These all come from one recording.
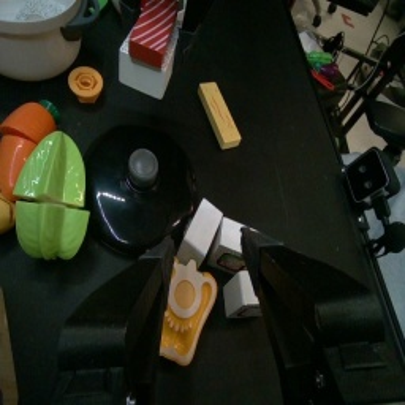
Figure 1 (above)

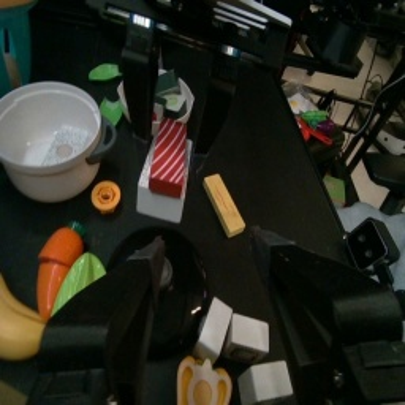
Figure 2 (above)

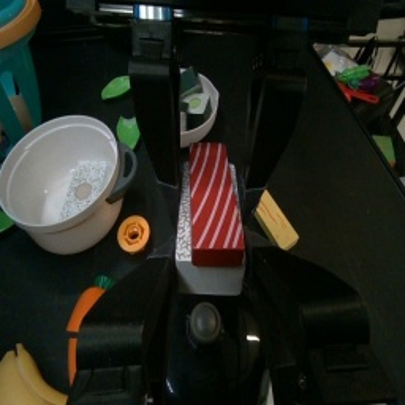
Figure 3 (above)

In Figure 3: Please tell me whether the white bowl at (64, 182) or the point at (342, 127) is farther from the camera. point at (342, 127)
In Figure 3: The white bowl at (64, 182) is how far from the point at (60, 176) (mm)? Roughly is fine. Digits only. 8
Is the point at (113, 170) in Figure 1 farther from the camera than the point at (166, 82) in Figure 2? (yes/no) no
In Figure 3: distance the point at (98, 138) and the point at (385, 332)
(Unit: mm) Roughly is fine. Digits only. 355
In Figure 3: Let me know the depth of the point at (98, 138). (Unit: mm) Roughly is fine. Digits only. 299
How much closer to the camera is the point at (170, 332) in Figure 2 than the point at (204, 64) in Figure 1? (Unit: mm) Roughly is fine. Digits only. 117
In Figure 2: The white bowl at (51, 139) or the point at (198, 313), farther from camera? white bowl at (51, 139)
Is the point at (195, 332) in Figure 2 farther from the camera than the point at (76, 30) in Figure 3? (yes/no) no
